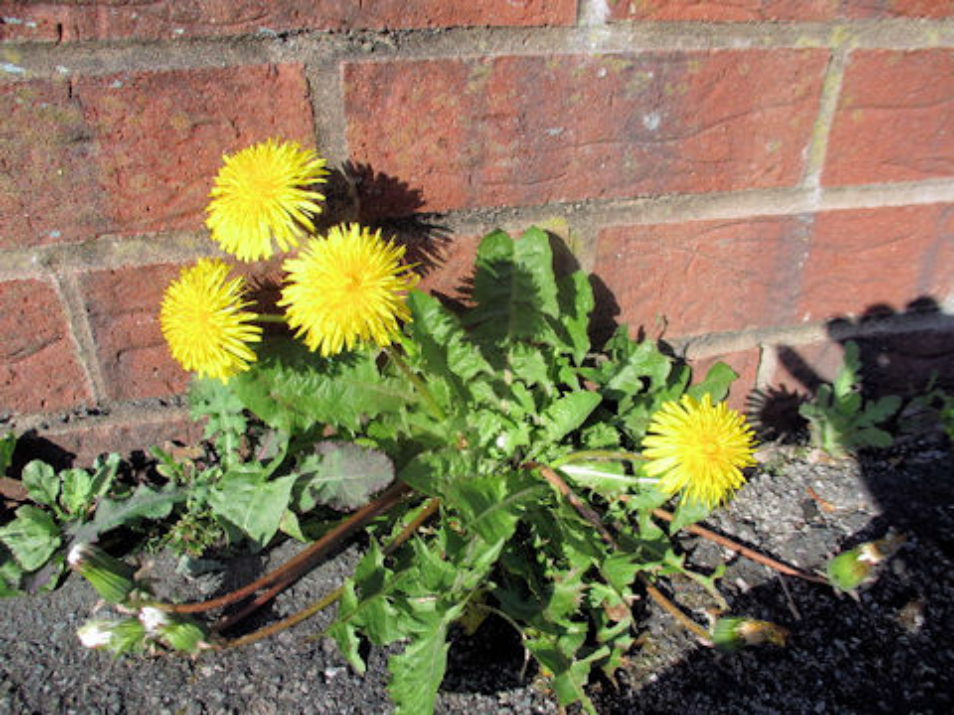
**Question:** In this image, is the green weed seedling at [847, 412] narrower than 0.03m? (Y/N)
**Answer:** N

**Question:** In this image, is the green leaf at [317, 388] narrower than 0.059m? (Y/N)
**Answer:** Y

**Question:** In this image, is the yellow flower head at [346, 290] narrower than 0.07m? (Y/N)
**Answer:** Y

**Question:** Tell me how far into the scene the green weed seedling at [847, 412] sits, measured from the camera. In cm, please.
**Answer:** Approximately 46.2cm

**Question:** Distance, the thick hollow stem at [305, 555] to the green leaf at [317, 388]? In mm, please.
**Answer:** Approximately 70mm

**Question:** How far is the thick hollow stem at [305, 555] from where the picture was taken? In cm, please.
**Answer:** Approximately 37.8cm

